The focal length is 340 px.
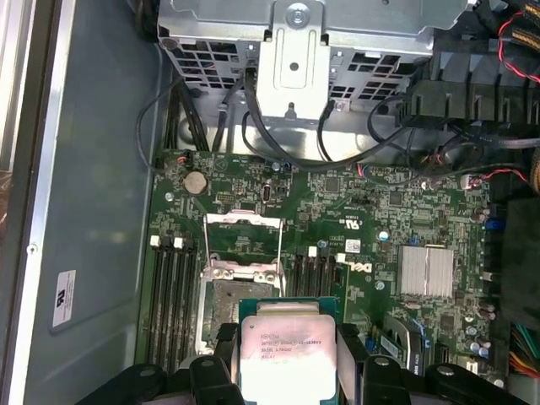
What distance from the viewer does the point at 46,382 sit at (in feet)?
0.598

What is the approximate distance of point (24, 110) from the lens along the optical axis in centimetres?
15.7

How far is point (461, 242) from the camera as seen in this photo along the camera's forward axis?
0.973 feet

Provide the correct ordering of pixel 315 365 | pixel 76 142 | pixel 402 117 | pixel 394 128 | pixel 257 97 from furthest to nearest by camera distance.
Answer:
pixel 394 128 > pixel 402 117 > pixel 257 97 > pixel 76 142 > pixel 315 365

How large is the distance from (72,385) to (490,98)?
336mm

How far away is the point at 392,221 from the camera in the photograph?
0.981 feet

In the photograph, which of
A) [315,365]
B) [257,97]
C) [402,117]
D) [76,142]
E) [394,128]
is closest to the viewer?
[315,365]

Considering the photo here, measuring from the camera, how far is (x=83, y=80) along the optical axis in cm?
17.8

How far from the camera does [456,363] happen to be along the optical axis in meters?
0.289

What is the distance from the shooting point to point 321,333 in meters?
0.150

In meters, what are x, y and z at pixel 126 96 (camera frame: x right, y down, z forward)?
(-0.103, -0.080, 0.243)

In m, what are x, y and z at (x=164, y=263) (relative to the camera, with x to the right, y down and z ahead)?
(-0.092, 0.051, 0.298)

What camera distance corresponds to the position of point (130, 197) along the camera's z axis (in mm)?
266

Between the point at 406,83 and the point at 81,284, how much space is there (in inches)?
11.07

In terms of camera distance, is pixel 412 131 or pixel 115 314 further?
pixel 412 131

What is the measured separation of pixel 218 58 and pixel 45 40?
126 millimetres

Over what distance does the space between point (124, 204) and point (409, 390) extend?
0.225 m

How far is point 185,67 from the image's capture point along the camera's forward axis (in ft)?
0.920

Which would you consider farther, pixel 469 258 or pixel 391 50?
pixel 469 258

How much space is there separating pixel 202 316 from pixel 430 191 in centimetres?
23.3

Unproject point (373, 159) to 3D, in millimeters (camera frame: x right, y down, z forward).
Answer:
(99, -44, 315)

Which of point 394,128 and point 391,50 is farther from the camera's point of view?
point 394,128

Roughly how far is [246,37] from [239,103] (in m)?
0.094
